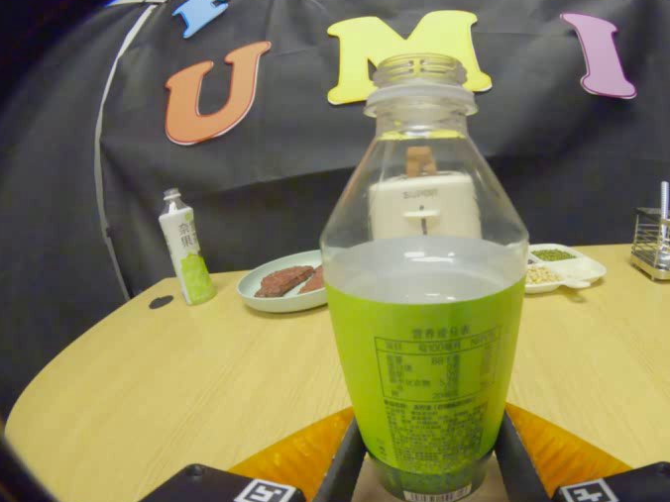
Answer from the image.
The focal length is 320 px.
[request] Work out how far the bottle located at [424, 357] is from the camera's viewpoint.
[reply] It's about 8cm away.
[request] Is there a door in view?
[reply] Nope
